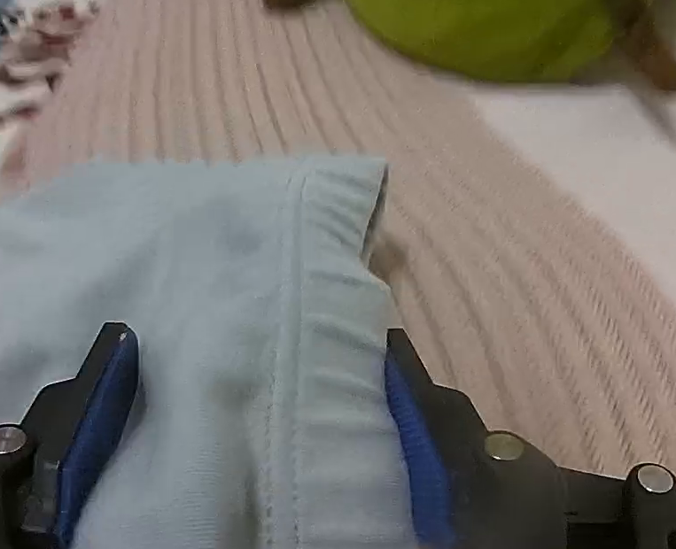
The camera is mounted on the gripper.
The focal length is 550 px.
**Question:** Estimate how far from the lens the spot at [0, 86] is.
**Answer:** The range from the camera to the spot at [0, 86] is 35.5 cm.

**Question:** what depth is the spot at [136, 442] at
**Answer:** The camera's distance to the spot at [136, 442] comes out to 9.5 cm.

**Question:** Find the depth of the spot at [462, 270].
**Answer:** The range from the camera to the spot at [462, 270] is 18.3 cm.

**Question:** Tell me how far it is between the spot at [136, 442] and the spot at [0, 86].
**Answer:** The spot at [136, 442] and the spot at [0, 86] sit about 39.1 cm from each other.

**Question:** I want to know how far the spot at [440, 165] is from the camera.
**Answer:** From the lens, the spot at [440, 165] is about 23.9 cm away.

**Question:** quick check: the spot at [117, 420] or the spot at [574, 545] closer to cam?
**Answer:** Between the spot at [117, 420] and the spot at [574, 545], the one closer to the camera is the spot at [574, 545].

**Question:** Depth estimate for the spot at [295, 21], please.
**Answer:** The depth at the spot at [295, 21] is 33.1 cm.

